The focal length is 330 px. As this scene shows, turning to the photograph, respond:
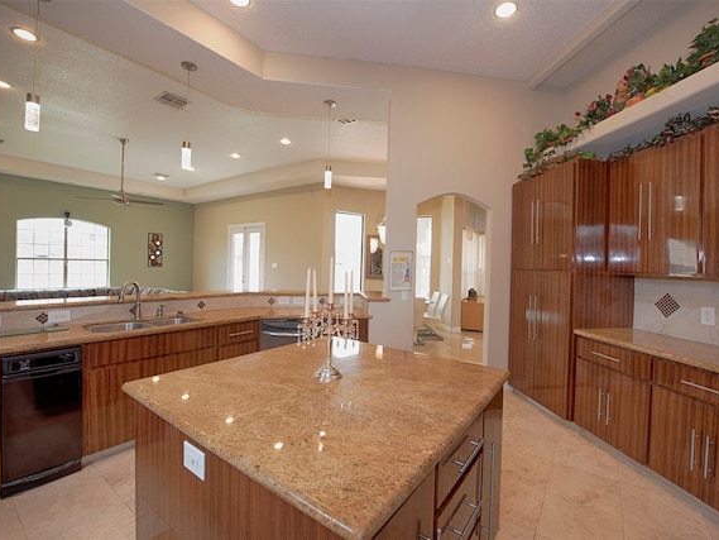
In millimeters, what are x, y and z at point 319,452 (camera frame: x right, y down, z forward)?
(-108, 495, 901)

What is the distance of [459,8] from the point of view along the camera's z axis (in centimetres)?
262

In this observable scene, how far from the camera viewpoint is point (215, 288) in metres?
8.97

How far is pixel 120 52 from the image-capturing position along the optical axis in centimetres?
280

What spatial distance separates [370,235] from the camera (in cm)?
728

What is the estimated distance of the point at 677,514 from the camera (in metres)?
1.84

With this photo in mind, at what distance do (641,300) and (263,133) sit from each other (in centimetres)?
505

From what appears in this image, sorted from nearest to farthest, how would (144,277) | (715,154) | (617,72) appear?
(715,154)
(617,72)
(144,277)

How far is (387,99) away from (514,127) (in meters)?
1.47

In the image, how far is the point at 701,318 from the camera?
235 cm

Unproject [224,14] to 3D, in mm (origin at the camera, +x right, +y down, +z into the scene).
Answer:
(-1108, -2106, 2762)

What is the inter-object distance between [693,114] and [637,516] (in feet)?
8.89

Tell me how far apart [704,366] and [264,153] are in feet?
19.9

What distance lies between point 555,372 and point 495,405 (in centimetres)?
183

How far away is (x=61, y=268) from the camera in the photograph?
7364mm

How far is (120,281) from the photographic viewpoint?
8.21m

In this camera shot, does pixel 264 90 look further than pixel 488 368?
Yes

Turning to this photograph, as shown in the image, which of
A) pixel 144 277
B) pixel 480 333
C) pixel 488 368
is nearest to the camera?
pixel 488 368

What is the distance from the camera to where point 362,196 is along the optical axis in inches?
284

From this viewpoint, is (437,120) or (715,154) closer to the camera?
(715,154)

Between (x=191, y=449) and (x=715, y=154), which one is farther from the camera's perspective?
(x=715, y=154)

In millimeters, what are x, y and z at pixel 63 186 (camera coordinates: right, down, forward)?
(-6289, -1779, 7277)

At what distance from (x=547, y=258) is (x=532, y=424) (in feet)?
4.97
